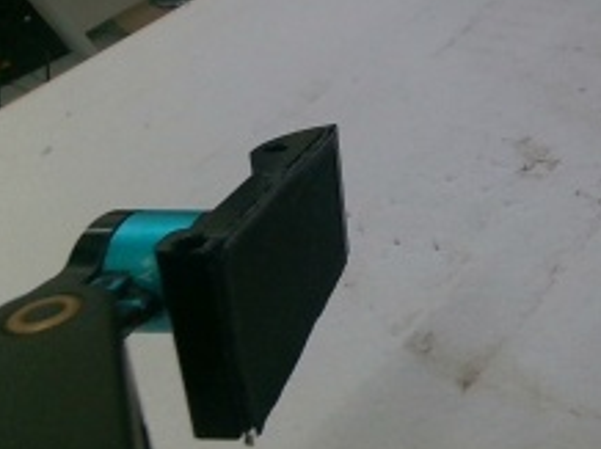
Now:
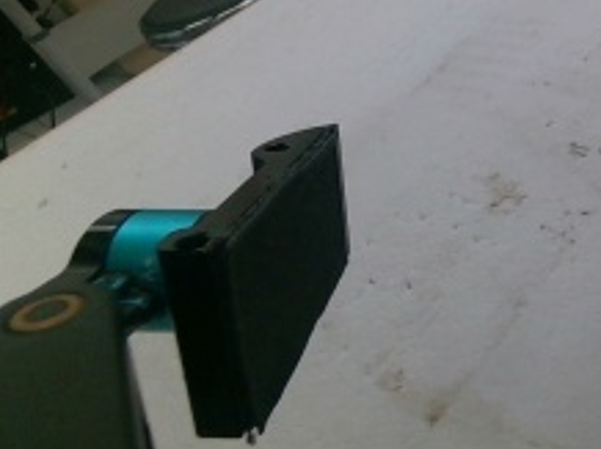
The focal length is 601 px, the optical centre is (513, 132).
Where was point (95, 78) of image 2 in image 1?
[91, 34]
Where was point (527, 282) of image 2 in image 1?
[563, 248]
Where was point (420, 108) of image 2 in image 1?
[444, 69]
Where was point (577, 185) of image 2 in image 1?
out of view
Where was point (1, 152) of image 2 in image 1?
out of view
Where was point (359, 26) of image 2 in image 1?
out of view
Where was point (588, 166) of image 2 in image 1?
out of view
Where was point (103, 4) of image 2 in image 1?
out of view
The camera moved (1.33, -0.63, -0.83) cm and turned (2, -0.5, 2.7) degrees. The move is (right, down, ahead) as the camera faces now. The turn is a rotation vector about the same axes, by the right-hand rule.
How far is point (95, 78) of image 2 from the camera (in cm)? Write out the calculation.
In image 1: (91, 34)
Lens distortion: small
With the camera's turn undone = (91, 34) rotated by (-2, 0.5, -2.7) degrees = (97, 76)
Shift in x = 97 - 95 = 2 px, too small to triangulate
Estimated depth ≈ 161.8 cm
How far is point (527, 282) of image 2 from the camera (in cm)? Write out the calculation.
In image 1: (563, 248)
Lens distortion: small
With the camera's turn undone = (563, 248) rotated by (-2, 0.5, -2.7) degrees = (575, 267)
Shift in x = 575 - 527 = 48 px
Pixels from centre = 575 - 513 = 62 px
Depth = (focal length * move right - pixels from centre * move ahead) / shift = (601 * 1.33 - 62 * (-0.83)) / 48 = (799.33 - (-51.46)) / 48 = 850.79 / 48 = 17.7 cm
